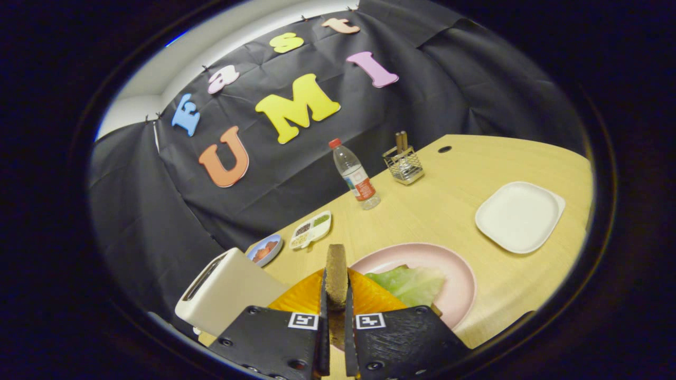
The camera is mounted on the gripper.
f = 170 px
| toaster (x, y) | (227, 290) |
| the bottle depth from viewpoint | 45.1 centimetres |
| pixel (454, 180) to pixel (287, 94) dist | 86.5 centimetres |
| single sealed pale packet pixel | Not in this picture |
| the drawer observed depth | Drawer not found |
